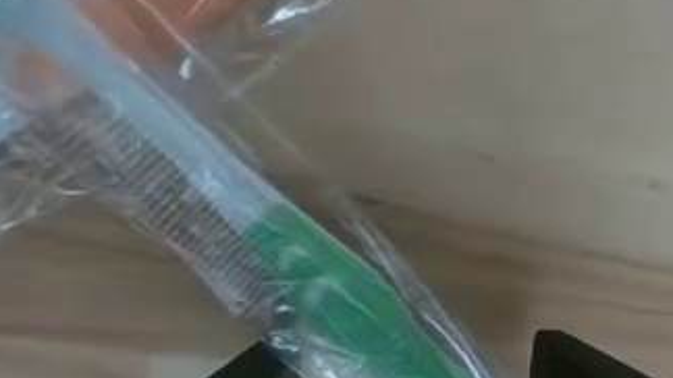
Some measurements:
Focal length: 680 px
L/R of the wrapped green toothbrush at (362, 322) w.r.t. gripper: left
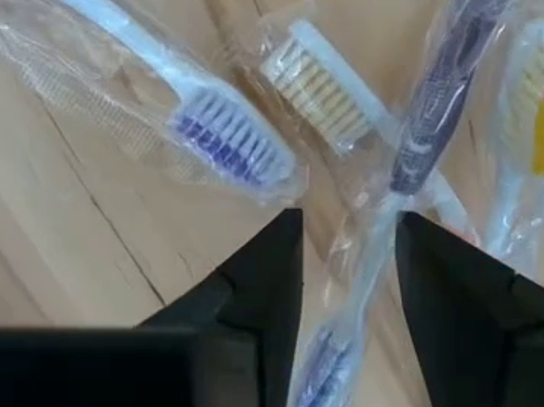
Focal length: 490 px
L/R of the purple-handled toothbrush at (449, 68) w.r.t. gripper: right
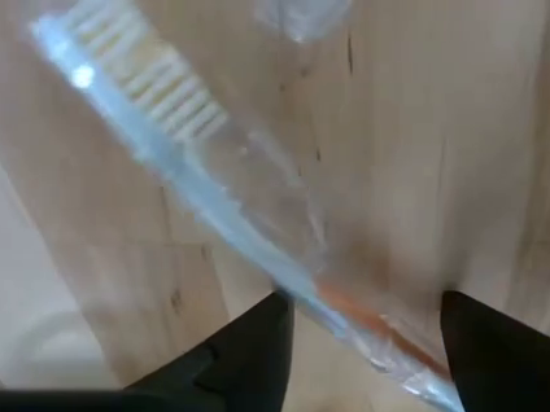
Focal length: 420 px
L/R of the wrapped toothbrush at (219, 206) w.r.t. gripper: left
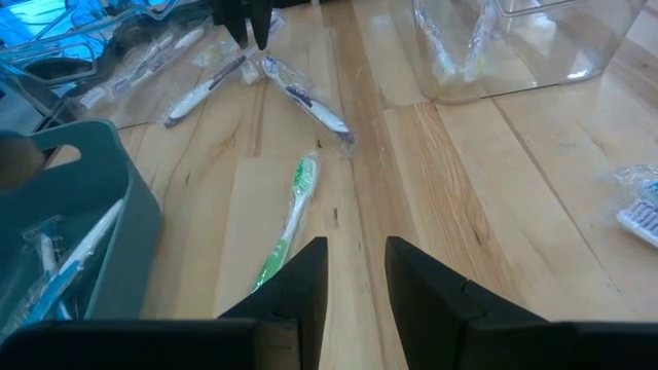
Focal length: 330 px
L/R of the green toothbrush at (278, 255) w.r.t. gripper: left
